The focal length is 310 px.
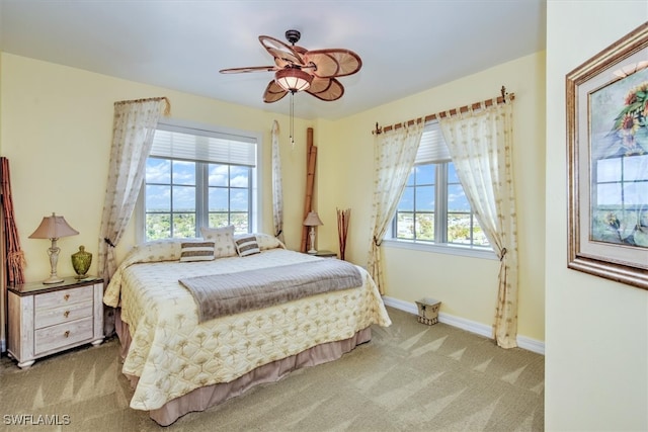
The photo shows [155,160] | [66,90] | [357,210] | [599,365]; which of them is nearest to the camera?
[599,365]

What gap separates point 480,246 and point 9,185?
446cm

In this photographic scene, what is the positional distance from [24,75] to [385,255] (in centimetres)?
420

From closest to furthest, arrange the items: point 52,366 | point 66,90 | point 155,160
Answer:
point 52,366 < point 66,90 < point 155,160

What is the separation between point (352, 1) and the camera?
2.08 m

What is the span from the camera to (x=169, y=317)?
6.20 ft

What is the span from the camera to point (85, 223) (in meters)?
3.19

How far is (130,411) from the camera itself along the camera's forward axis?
6.51 feet

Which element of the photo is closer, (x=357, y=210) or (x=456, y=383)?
(x=456, y=383)

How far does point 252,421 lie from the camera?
6.22ft

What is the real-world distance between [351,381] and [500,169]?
2328 millimetres

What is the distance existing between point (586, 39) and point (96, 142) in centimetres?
390

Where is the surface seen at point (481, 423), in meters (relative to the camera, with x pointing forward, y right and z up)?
(1.88, 0.94, -1.24)

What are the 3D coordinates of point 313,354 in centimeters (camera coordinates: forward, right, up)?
(259, -9, -114)

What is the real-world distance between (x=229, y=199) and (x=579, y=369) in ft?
12.6

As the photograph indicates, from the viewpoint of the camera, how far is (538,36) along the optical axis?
2.49 m

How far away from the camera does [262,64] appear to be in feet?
9.88

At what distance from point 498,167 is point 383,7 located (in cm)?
181

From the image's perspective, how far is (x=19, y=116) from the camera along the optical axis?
2850mm

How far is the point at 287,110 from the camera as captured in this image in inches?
174

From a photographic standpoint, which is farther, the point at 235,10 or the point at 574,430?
the point at 235,10

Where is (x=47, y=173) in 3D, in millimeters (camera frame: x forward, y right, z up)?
(2982, -2623, 403)
